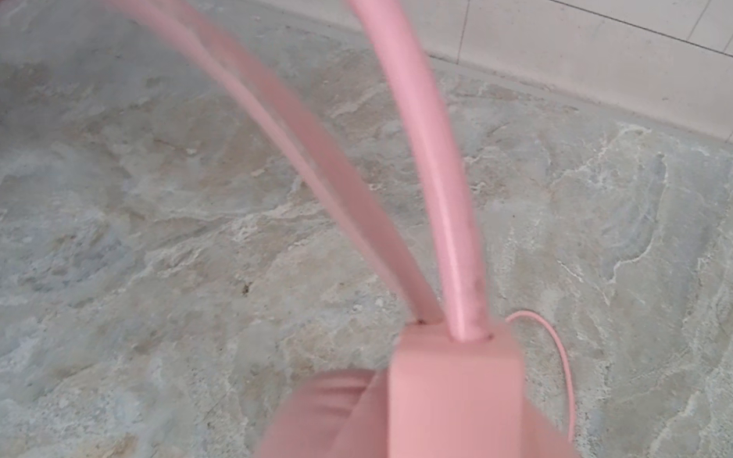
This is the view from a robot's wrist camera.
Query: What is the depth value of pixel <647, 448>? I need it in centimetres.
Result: ~32.9 centimetres.
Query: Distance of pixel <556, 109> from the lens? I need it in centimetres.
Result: ~51.3 centimetres.
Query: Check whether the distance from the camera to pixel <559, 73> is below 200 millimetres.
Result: No.
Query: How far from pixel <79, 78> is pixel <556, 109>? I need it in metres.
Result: ~0.417 metres.
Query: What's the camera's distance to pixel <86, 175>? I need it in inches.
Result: ~17.5 inches.
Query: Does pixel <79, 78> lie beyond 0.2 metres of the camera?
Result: Yes.
